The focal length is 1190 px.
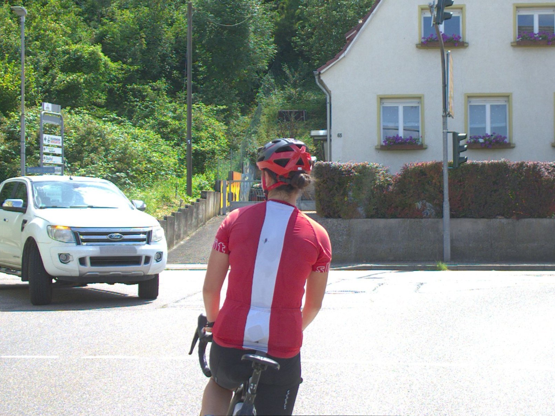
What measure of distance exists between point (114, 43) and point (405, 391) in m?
45.1

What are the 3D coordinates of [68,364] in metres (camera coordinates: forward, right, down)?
(10.65, -1.87, 1.39)

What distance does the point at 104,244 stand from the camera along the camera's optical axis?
1618 centimetres

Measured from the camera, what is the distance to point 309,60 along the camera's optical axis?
2571 inches

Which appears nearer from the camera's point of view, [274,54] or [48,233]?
[48,233]

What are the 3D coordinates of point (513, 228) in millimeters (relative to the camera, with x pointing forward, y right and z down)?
(29275, 5835, 518)

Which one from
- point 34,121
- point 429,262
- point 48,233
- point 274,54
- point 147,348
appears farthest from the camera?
point 274,54

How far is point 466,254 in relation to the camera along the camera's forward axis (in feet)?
96.4

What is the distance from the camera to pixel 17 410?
8.41 meters

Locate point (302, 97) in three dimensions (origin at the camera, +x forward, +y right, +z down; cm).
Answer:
(6082, 128, -562)

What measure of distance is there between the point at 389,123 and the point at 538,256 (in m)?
7.57

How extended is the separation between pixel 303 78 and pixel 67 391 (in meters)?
51.6

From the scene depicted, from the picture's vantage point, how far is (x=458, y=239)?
2902 cm

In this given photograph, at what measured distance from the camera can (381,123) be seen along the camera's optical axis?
35.0 m

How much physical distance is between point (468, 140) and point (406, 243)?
296cm

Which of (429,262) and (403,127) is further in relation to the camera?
(403,127)

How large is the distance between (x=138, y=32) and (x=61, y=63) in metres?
8.62

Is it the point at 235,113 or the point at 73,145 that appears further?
the point at 235,113

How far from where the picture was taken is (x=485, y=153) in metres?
34.7

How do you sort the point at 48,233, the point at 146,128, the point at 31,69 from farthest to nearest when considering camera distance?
the point at 146,128
the point at 31,69
the point at 48,233

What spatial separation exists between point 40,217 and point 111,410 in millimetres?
9054

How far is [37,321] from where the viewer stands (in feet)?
46.6

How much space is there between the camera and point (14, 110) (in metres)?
36.3
